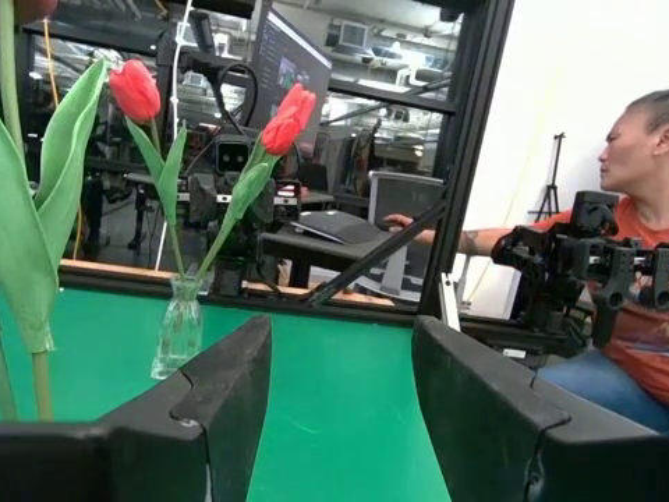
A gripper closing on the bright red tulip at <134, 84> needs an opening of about 3.6 centimetres.
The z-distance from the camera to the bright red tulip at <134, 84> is 36.6 centimetres.
